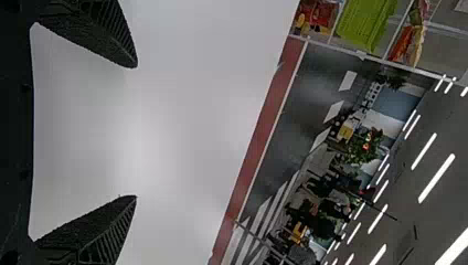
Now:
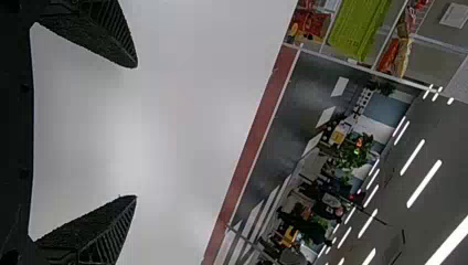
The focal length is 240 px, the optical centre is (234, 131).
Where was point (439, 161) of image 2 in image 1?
[452, 156]
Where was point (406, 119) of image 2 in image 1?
[417, 113]
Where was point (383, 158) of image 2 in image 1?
[393, 153]
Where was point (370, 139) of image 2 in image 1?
[379, 134]
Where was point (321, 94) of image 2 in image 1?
[329, 88]
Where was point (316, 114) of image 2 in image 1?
[324, 109]
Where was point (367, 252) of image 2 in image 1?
[377, 248]
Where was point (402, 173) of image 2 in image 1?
[413, 168]
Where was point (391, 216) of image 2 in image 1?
[401, 212]
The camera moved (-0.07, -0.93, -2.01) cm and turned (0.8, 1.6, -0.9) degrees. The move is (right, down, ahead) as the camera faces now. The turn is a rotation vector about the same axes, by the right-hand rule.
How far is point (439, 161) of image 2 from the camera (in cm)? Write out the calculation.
In image 1: (452, 156)
Lens distortion: small
With the camera's turn undone = (452, 156) rotated by (-0.8, -1.6, 0.9) degrees = (440, 162)
Disparity in x = 440 - 439 = 1 px, too small to triangulate
Estimated depth ≈ 484.8 cm
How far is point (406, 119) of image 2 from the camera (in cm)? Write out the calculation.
In image 1: (417, 113)
Lens distortion: small
With the camera's turn undone = (417, 113) rotated by (-0.8, -1.6, 0.9) degrees = (407, 119)
Disparity in x = 407 - 406 = 1 px, too small to triangulate
Estimated depth ≈ 865.7 cm
